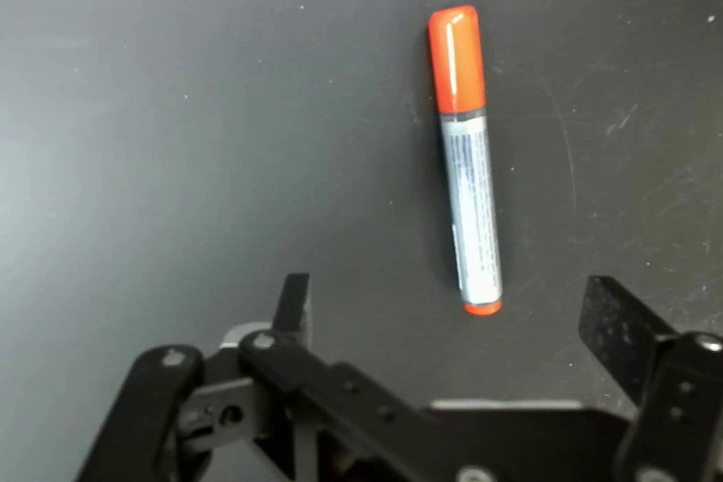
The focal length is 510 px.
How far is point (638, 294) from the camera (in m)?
0.259
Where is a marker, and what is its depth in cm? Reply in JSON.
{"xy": [458, 70], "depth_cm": 18.7}
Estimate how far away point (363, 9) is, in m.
0.190
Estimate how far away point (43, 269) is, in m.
0.212
